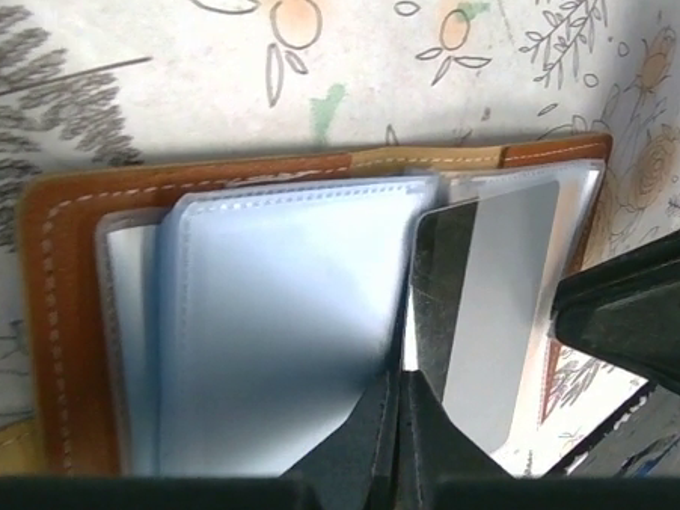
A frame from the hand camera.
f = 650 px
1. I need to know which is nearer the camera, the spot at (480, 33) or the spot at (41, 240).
The spot at (41, 240)
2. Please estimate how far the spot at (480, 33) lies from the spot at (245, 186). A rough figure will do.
0.06 meters
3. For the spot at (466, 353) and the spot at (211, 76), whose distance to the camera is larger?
The spot at (466, 353)
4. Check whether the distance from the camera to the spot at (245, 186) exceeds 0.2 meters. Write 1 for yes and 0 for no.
0
